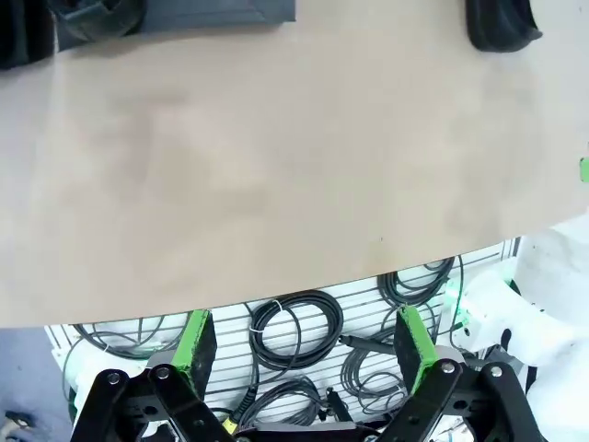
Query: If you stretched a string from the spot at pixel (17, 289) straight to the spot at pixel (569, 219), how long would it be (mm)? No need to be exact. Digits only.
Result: 965
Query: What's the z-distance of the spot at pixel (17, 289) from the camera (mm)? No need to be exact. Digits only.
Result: 313
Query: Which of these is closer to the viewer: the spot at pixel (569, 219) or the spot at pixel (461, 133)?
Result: spot at pixel (461, 133)
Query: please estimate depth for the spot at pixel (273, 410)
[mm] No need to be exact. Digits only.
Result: 662
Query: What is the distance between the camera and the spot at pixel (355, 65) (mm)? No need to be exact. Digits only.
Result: 335
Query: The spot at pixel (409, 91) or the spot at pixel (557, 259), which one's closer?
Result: spot at pixel (409, 91)
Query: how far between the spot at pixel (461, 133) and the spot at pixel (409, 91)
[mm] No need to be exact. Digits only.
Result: 101
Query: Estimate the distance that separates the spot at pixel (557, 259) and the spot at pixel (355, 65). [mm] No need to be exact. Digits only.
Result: 1779
